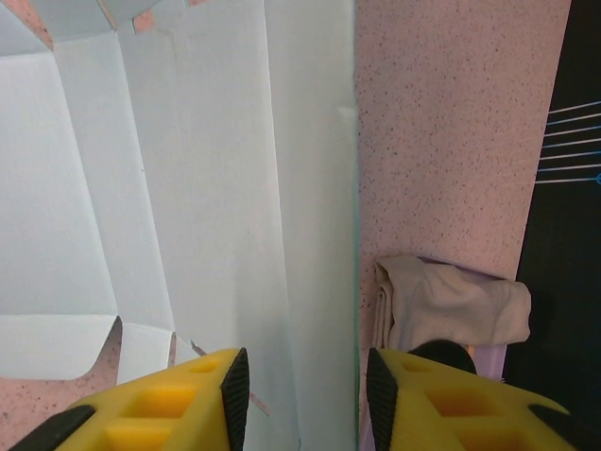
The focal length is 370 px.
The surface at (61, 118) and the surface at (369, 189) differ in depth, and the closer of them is the surface at (61, 118).
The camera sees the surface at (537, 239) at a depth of 20 inches.
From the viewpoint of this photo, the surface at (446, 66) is 18 inches away.
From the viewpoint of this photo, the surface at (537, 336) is 19 inches away.
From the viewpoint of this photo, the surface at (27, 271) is 9 inches away.
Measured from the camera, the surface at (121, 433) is 2 inches away.
